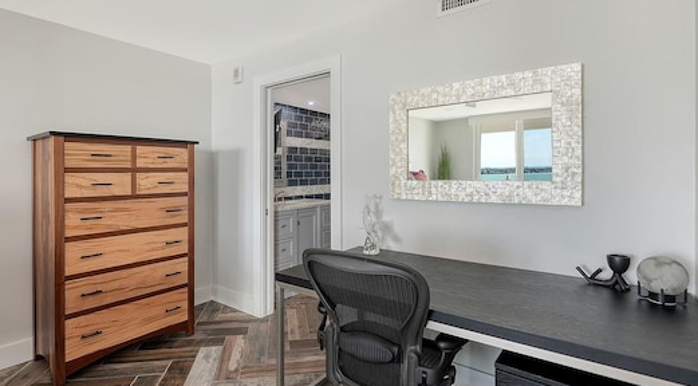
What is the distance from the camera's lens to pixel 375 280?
4.35 feet

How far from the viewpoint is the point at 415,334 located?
1.38 meters

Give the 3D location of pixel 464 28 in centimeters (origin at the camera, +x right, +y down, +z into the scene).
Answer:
(63, -91, 204)

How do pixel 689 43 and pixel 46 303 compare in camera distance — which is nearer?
pixel 689 43

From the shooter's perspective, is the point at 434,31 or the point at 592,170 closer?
the point at 592,170

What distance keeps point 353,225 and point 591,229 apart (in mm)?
1308

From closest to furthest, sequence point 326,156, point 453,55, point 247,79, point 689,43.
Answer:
1. point 689,43
2. point 453,55
3. point 247,79
4. point 326,156

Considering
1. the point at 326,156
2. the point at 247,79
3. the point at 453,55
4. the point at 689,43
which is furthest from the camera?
the point at 326,156

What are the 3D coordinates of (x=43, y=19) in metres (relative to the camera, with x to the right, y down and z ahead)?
(-2.09, -1.19, 2.30)

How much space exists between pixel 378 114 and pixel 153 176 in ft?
5.23

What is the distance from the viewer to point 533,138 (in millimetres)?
1846

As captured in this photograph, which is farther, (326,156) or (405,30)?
(326,156)

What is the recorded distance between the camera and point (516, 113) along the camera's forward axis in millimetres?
1894

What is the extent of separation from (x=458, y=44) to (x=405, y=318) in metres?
1.51

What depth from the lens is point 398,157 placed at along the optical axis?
2.25 meters

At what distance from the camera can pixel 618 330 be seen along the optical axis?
1227mm

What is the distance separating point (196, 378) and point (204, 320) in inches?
34.3

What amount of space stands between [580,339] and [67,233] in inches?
98.5

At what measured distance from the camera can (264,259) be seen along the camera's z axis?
10.2ft

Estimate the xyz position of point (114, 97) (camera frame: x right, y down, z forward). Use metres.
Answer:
(-1.86, -0.76, 2.73)

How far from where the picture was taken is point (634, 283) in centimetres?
166

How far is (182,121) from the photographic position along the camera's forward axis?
320cm

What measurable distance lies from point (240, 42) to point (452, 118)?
1.83m
